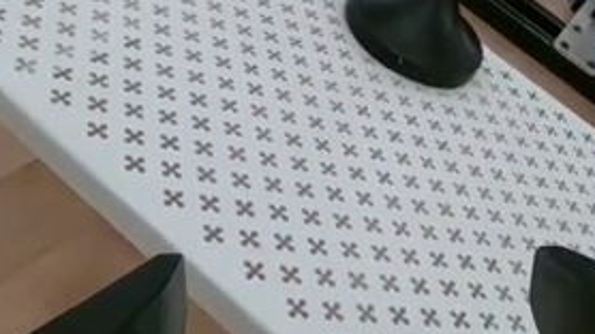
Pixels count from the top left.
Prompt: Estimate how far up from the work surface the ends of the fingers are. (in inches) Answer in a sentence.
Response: I'd estimate 8.4 inches.

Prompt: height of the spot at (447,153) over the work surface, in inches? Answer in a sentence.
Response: It's 5.3 inches up.

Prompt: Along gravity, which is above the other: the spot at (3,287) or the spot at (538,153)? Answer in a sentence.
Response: It's the spot at (538,153).

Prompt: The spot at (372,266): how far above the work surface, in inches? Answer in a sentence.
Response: It's 5.4 inches up.

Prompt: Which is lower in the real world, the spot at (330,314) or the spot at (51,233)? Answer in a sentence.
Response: The spot at (51,233) is lower.

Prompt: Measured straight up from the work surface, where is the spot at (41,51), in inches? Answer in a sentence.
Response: Its height is 5.4 inches.

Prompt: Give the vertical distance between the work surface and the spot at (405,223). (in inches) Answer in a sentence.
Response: It's 5.4 inches up.

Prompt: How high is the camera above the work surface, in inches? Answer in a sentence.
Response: It's 11.5 inches up.

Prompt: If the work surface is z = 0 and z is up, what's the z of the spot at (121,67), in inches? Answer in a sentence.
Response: Its height is 5.4 inches.

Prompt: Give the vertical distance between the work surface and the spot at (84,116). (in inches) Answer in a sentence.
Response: Its height is 5.4 inches.

